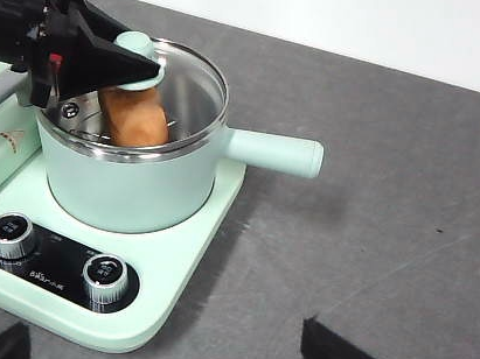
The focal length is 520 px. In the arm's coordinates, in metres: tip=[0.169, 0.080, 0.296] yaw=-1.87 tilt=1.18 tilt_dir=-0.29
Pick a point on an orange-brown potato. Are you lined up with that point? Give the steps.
Orange-brown potato: at (133, 117)
Where the gripper would land if lowered straight down: below the image
Error right in the image ≈ -0.026 m
Error up in the image ≈ 0.288 m
Image right, in the arm's axes = (cos(yaw), sin(yaw)) = (cos(-1.87), sin(-1.87)) = (-0.295, -0.956)
Image up, in the arm's axes = (-sin(yaw), cos(yaw)) = (0.956, -0.295)
Move = error right * image right + error up * image up = -0.026 * (-0.295, -0.956) + 0.288 * (0.956, -0.295) = (0.283, -0.060) m
New position = tip + move = (0.169, 0.080) + (0.283, -0.060) = (0.452, 0.020) m
Distance to move = sqrt(0.283^2 + (-0.060)^2) = 0.289 m
Lined up (within 0.02 m)? 0.289 >= 0.02, so no
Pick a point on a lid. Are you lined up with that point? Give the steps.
Lid: at (183, 75)
Where the gripper would land if lowered straight down: below the image
Error right in the image ≈ 0.015 m
Error up in the image ≈ 0.343 m
Image right, in the arm's axes = (cos(yaw), sin(yaw)) = (cos(-1.87), sin(-1.87)) = (-0.295, -0.956)
Image up, in the arm's axes = (-sin(yaw), cos(yaw)) = (0.956, -0.295)
Move = error right * image right + error up * image up = 0.015 * (-0.295, -0.956) + 0.343 * (0.956, -0.295) = (0.323, -0.116) m
New position = tip + move = (0.169, 0.080) + (0.323, -0.116) = (0.492, -0.036) m
Distance to move = sqrt(0.323^2 + (-0.116)^2) = 0.343 m
Lined up (within 0.02 m)? 0.343 >= 0.02, so no
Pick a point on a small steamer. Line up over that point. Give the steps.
Small steamer: at (132, 184)
Where the gripper would land if lowered straight down: below the image
Error right in the image ≈ -0.025 m
Error up in the image ≈ 0.231 m
Image right, in the arm's axes = (cos(yaw), sin(yaw)) = (cos(-1.87), sin(-1.87)) = (-0.295, -0.956)
Image up, in the arm's axes = (-sin(yaw), cos(yaw)) = (0.956, -0.295)
Move = error right * image right + error up * image up = -0.025 * (-0.295, -0.956) + 0.231 * (0.956, -0.295) = (0.228, -0.044) m
New position = tip + move = (0.169, 0.080) + (0.228, -0.044) = (0.397, 0.036) m
Distance to move = sqrt(0.228^2 + (-0.044)^2) = 0.232 m
Lined up before moving (within 0.02 m)? 0.232 >= 0.02, so no
